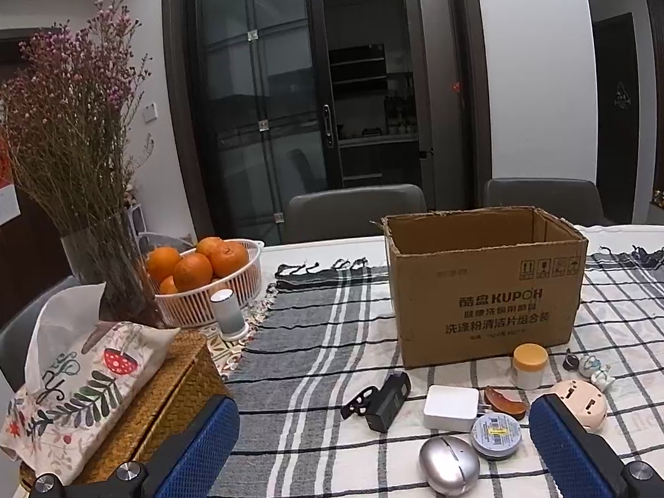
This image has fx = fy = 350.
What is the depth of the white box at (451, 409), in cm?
35.0
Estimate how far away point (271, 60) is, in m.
1.381
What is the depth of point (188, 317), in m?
0.548
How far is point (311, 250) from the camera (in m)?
0.826
